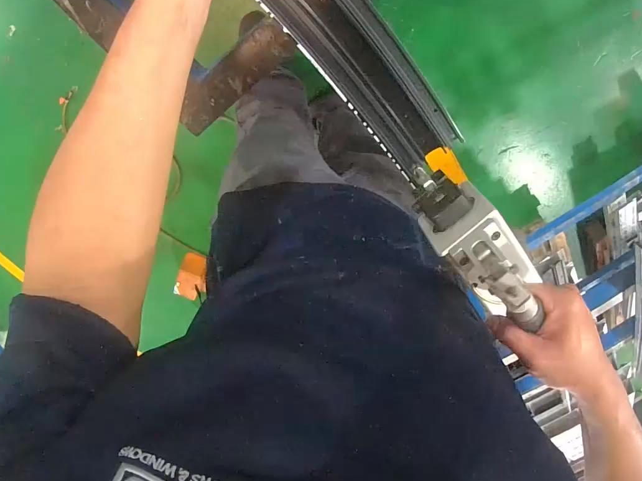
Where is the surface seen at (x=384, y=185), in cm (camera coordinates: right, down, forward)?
(11.2, -9.8, 67.2)

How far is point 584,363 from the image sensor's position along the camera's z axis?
261 millimetres

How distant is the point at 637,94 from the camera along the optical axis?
104.3 cm

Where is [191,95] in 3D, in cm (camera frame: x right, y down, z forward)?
(-14.6, -16.1, 38.7)

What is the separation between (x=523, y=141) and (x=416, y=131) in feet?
3.636

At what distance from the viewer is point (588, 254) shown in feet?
5.554

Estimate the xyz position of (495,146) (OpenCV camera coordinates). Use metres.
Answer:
(0.644, -0.354, 1.284)

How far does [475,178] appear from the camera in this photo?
1426 mm

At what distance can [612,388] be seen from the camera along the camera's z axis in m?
0.253

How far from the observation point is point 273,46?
354 mm

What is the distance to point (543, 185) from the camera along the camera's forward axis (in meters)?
1.386

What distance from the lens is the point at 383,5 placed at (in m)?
0.990

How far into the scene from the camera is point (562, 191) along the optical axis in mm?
1418
